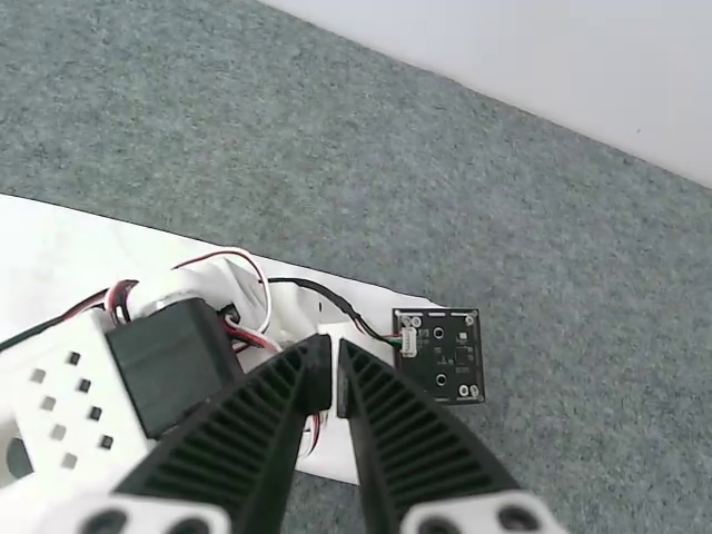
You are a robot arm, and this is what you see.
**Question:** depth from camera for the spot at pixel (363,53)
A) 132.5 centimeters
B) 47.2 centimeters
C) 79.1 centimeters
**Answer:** B

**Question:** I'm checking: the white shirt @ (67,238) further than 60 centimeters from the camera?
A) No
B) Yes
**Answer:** A

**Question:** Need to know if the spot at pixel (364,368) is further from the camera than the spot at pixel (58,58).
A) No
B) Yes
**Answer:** A

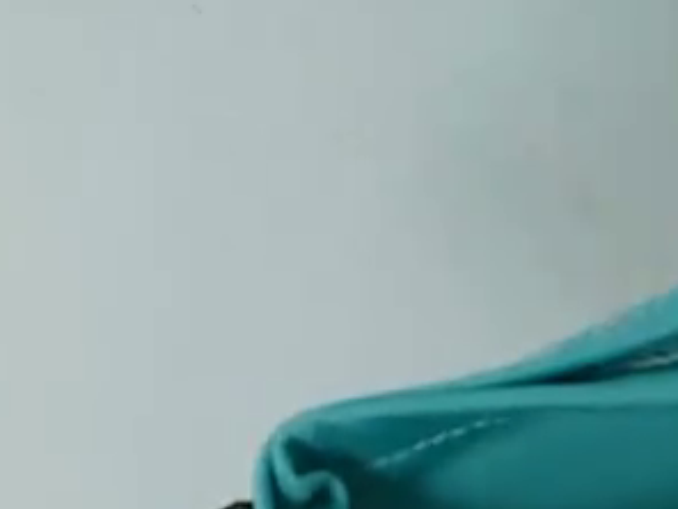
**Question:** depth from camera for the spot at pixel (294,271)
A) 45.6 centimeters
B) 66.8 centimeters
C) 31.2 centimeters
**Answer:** C

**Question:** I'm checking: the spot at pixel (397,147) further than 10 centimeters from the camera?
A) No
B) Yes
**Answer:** B

